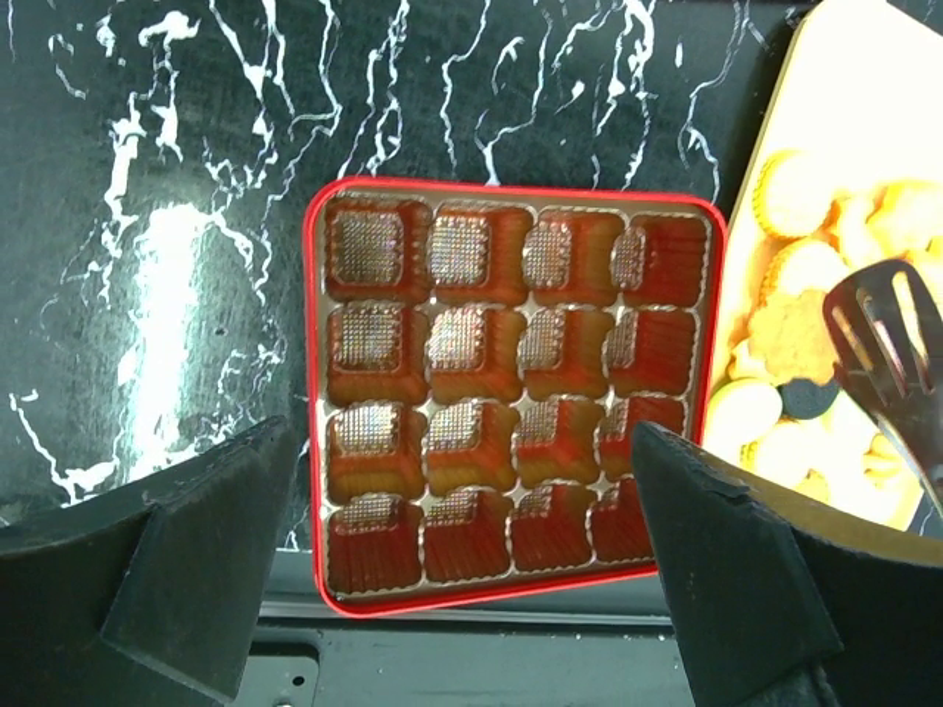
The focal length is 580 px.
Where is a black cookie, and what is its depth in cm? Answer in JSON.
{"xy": [806, 398], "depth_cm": 34.3}
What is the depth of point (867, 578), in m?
0.064
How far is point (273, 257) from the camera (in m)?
0.260
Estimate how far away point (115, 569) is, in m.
0.073
